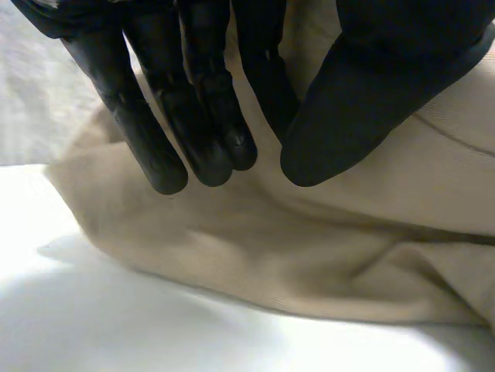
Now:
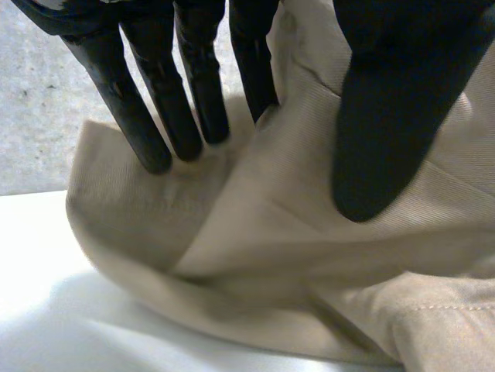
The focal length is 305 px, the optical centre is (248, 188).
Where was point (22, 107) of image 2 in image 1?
[73, 76]
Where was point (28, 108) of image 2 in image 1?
[79, 77]
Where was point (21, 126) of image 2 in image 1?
[73, 95]
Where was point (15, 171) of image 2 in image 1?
[70, 138]
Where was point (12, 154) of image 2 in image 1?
[67, 122]
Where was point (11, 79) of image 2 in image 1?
[63, 49]
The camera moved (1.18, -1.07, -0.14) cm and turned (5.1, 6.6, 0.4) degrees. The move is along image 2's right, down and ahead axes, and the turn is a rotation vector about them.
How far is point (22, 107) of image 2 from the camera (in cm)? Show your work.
Match in image 1: (73, 76)
Lens distortion: small
Without the rotation = (73, 76) rotated by (-5.1, -6.6, -0.4) degrees = (28, 100)
Disparity in y = 100 - 107 = -7 px, too small to triangulate
Depth ≈ 45.0 cm
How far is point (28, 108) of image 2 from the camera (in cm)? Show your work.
Match in image 1: (79, 77)
Lens distortion: small
Without the rotation = (79, 77) rotated by (-5.1, -6.6, -0.4) degrees = (35, 101)
Disparity in x = 35 - 28 = 7 px, too small to triangulate
Depth ≈ 45.6 cm
